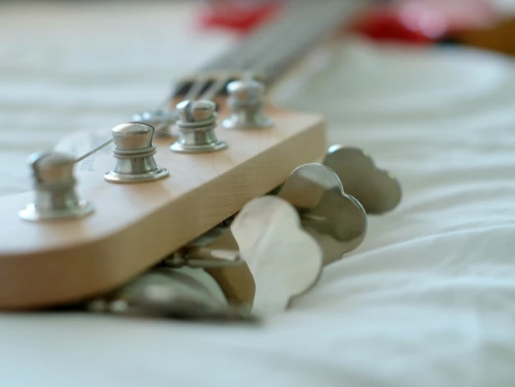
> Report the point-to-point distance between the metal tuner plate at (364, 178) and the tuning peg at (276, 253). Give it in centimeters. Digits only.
8.6
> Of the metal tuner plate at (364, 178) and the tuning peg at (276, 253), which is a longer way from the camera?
metal tuner plate
